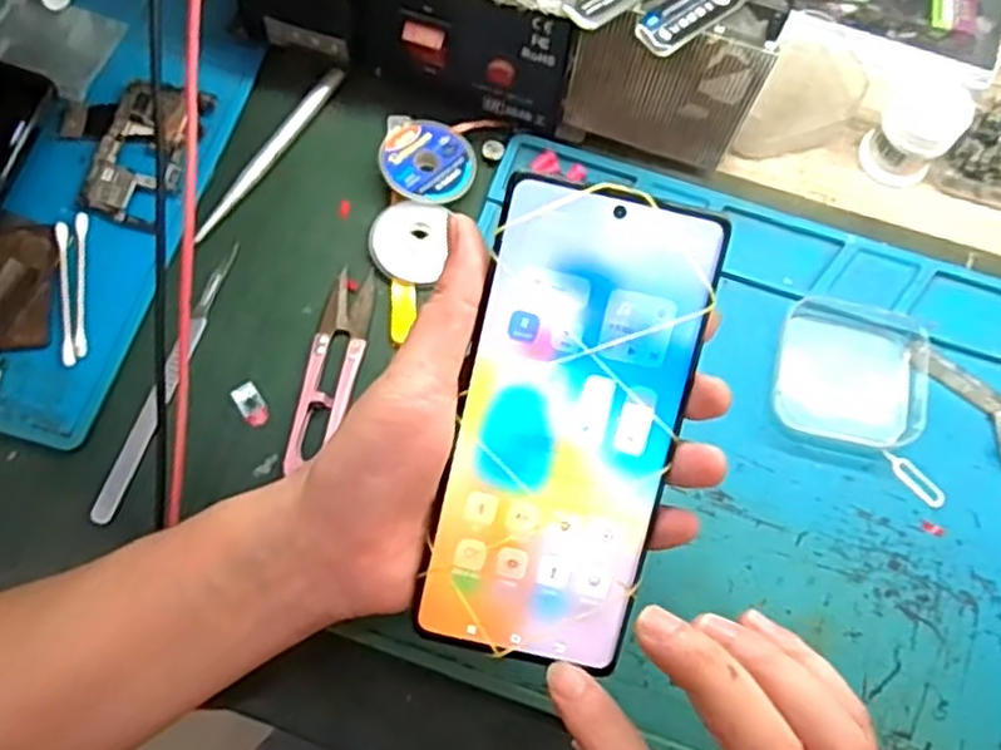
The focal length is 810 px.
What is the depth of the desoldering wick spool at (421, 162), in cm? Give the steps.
Edges: (377, 162), (477, 162)
Physical size across the line of sight ≈ 4.8 cm
Size in pixels = 477 − 377 = 100 px
Distance from the camera = focal length × physical size / size in pixels = 810 × 4.8 / 100 = 38.9 cm
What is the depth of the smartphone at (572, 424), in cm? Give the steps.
Edges: (621, 187), (509, 655)
Physical size across the line of sight ≈ 16.3 cm
Size in pixels = √((621 − 509)² + (655 − 187)²) = 481 px
Distance from the camera = focal length × physical size / size in pixels = 810 × 16.3 / 481 = 27.4 cm
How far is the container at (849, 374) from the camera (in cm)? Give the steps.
Edges: (773, 382), (928, 382)
Physical size across the line of sight ≈ 6.9 cm
Size in pixels = 928 − 773 = 155 px
Distance from the camera = focal length × physical size / size in pixels = 810 × 6.9 / 155 = 36.1 cm
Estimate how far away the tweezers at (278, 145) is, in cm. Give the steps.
Edges: (341, 69), (194, 242)
Physical size across the line of sight ≈ 11.2 cm
Size in pixels = √((341 − 194)² + (242 − 69)²) = 227 px
Distance from the camera = focal length × physical size / size in pixels = 810 × 11.2 / 227 = 40.0 cm
